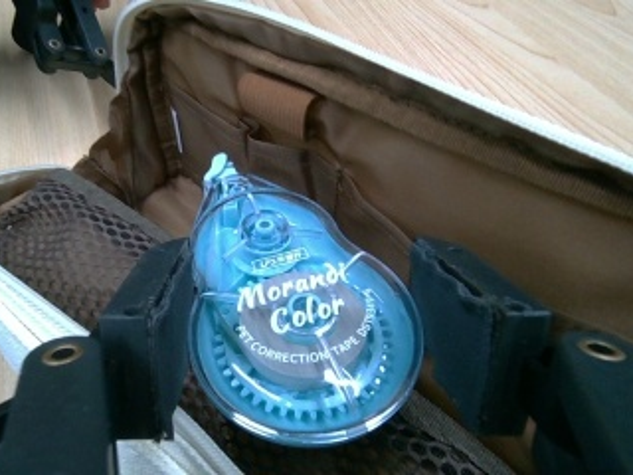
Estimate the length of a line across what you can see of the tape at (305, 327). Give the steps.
True size ≈ 4.5 cm
Edges: (235, 423), (337, 229)
Size in the image = sqrt((337 - 235)^2 + (423 - 229)^2) = 219 px
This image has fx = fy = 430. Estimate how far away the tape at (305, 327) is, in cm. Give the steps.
Depth = focal length * true size / size in the image = 430 * 4.5 / 219 = 8.8 cm
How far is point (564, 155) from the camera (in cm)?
8.7
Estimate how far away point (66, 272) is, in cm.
13.4
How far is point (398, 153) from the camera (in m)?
0.118
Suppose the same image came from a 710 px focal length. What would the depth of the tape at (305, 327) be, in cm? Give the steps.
Depth = focal length * true size / size in the image = 710 * 4.5 / 219 = 14.6 cm
